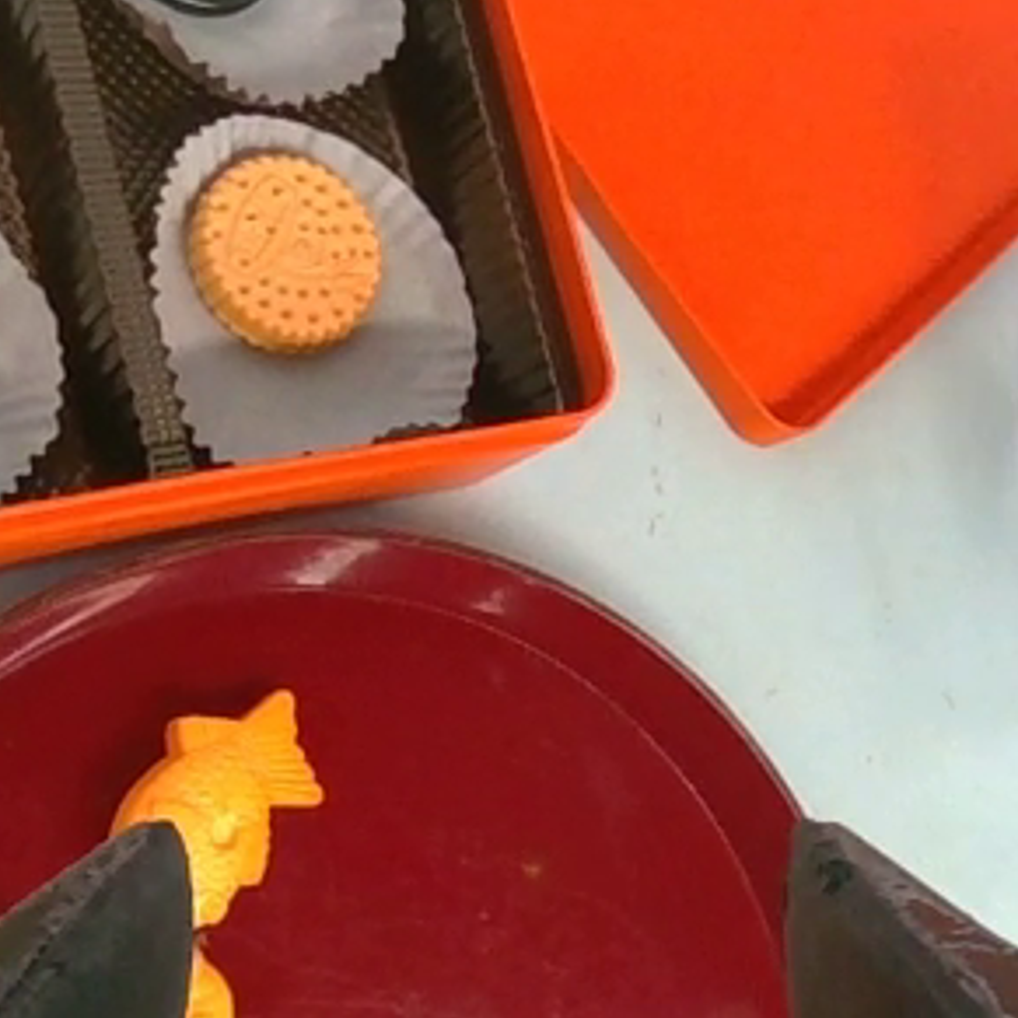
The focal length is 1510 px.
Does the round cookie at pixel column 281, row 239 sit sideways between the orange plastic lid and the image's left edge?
Yes.

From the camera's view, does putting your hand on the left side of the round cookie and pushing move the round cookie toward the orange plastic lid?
Yes.

